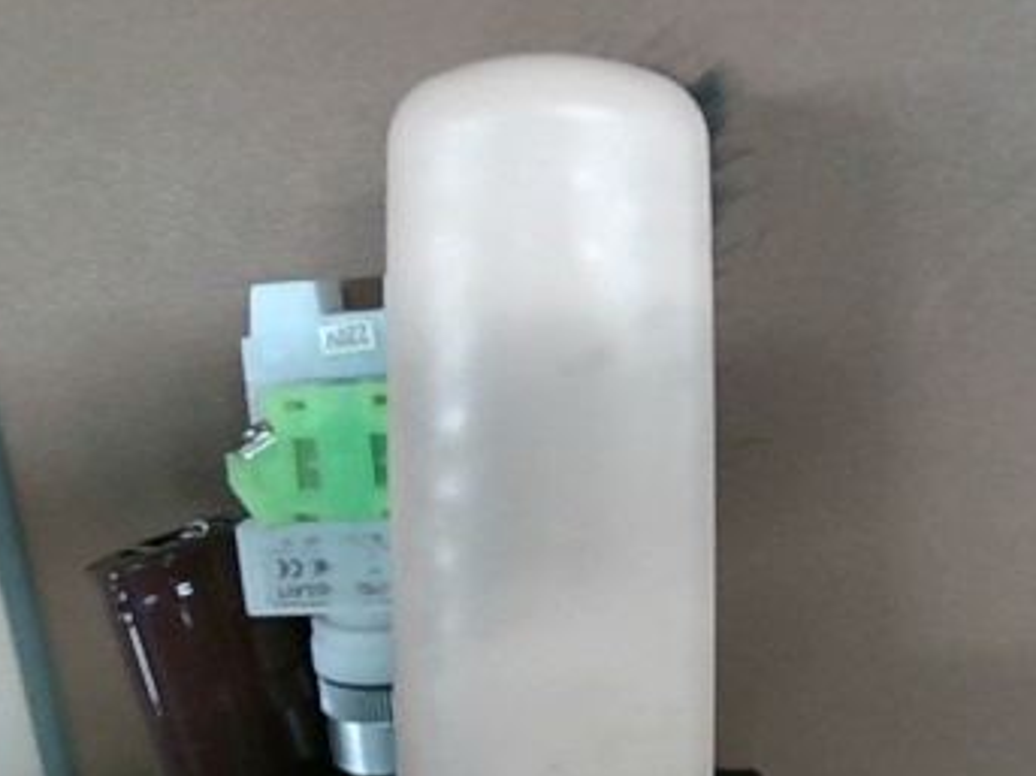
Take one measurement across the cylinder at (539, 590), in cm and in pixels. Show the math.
Real size: about 3.8 cm
Endpoints: (397, 590), (711, 590)
Apparent size = 711 - 397 = 314 px
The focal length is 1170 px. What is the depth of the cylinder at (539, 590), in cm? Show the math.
Depth = focal length * real size / apparent size = 1170 * 3.8 / 314 = 14.2 cm
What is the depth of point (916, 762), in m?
0.19
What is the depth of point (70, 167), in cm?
19.8
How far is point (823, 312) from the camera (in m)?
0.18
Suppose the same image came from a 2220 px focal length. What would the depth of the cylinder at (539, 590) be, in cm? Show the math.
Depth = focal length * real size / apparent size = 2220 * 3.8 / 314 = 26.9 cm
